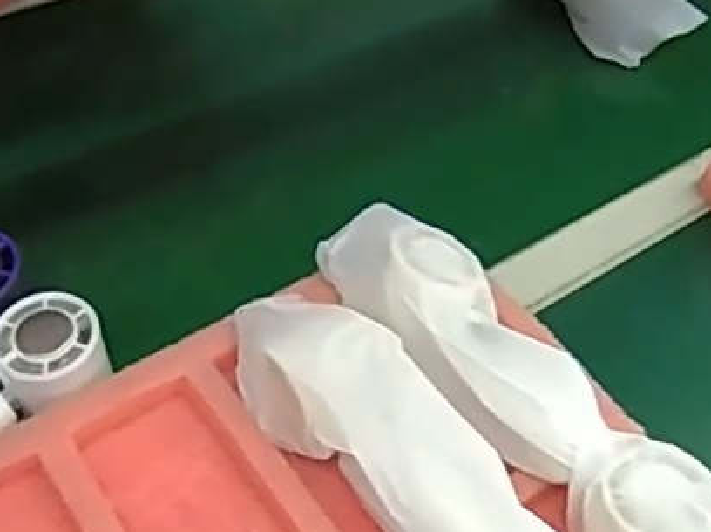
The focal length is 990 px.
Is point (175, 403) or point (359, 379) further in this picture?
point (175, 403)

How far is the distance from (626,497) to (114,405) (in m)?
0.254

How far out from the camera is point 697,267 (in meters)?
0.673

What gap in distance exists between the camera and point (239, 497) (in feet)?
1.662

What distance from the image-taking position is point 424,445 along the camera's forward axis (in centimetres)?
45.8

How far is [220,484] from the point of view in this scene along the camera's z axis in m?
0.511

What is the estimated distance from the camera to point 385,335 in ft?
1.655

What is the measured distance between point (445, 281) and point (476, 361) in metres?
0.046

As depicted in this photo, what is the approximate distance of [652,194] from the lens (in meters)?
0.704

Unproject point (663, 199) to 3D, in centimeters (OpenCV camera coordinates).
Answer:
(21.7, -4.7, 70.0)

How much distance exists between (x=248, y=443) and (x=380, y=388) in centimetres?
8.1

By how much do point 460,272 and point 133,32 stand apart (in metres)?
0.475

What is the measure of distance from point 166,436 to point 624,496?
9.06 inches

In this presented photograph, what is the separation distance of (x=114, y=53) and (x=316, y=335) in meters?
0.479

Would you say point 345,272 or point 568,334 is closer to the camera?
point 345,272

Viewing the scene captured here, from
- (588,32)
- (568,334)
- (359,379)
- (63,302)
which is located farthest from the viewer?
(588,32)

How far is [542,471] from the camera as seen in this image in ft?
1.613

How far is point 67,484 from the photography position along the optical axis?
48.1cm

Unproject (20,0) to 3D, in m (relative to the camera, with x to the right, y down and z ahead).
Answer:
(-0.267, -0.211, 0.779)

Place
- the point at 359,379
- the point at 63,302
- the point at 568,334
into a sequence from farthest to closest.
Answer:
the point at 568,334 > the point at 63,302 > the point at 359,379

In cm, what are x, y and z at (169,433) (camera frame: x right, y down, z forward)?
(-9.7, 8.7, 52.4)

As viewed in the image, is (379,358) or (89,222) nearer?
(379,358)

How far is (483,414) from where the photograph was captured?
506 millimetres
